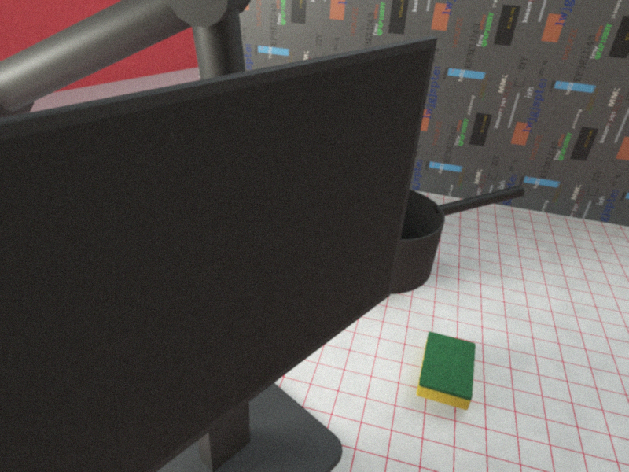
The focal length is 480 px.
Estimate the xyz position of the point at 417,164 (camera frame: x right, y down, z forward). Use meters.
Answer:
(0.266, -0.183, 1.233)

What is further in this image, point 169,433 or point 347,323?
point 347,323

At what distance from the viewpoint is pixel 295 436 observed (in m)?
0.588

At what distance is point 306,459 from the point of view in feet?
1.846

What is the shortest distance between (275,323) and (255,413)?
185 millimetres

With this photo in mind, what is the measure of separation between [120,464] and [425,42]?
481 millimetres

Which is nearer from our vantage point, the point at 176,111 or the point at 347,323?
the point at 176,111

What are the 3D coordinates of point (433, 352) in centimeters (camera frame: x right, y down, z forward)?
(17.2, 16.9, 69.4)

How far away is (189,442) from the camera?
1.533 ft

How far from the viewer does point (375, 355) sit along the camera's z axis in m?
0.718

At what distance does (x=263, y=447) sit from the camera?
0.573m

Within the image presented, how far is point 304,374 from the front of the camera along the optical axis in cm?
68.2

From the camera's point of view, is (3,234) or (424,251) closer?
(3,234)

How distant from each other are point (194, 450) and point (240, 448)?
0.176 feet

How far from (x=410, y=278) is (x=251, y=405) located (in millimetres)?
356

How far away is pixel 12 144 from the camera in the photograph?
243mm

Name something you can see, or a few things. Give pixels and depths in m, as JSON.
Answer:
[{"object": "sponge", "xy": [447, 370], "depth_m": 0.666}]

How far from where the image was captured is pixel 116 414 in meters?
0.378
